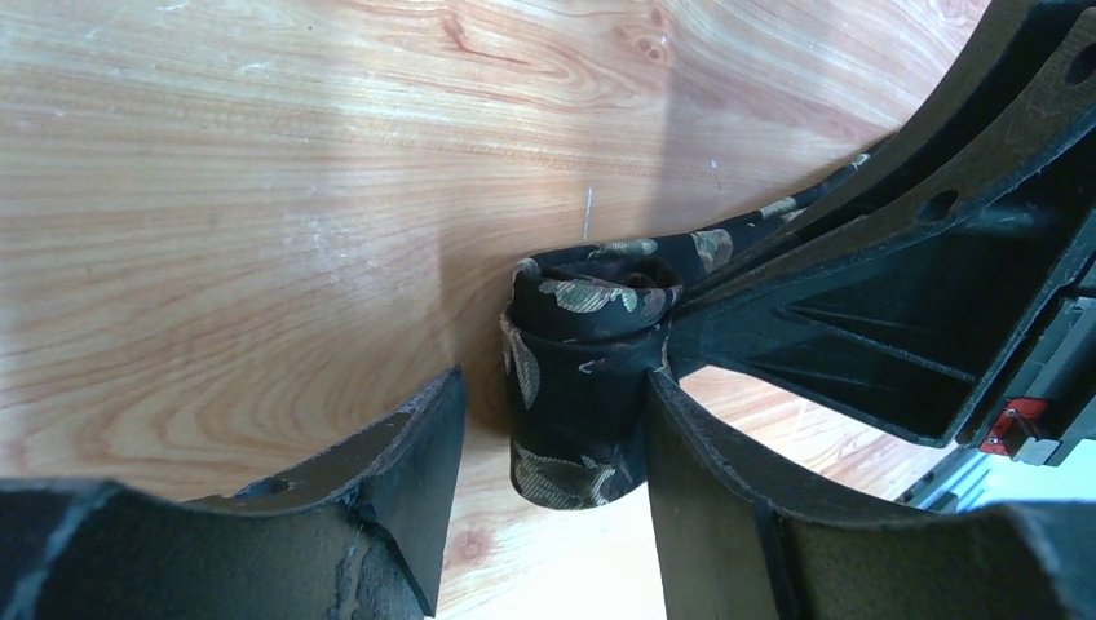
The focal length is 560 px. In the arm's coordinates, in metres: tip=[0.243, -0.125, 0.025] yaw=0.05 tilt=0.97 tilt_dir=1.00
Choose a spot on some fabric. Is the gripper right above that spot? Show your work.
Fabric: pixel (587, 315)
Spot straight below the gripper: (552, 380)
Offset right in the picture ~ -0.006 m (measured in the arm's xy plane; from this camera angle, the point appears right of the landing spot)
Offset up in the picture ~ 0.020 m
Picture right, in the arm's axes = (cos(yaw), sin(yaw)) = (cos(0.05), sin(0.05)) = (0.999, 0.050)
Picture up, in the arm's axes = (-sin(yaw), cos(yaw)) = (-0.050, 0.999)
Move = offset right * picture right + offset up * picture up = -0.006 * (0.999, 0.050) + 0.020 * (-0.050, 0.999) = (-0.007, 0.020) m
Goal = tip + move = (0.243, -0.125) + (-0.007, 0.020) = (0.236, -0.105) m
Length of the move = sqrt((-0.007)**2 + 0.020**2) = 0.021 m
Lined up (within 0.02 m)? 0.021 >= 0.02, so no
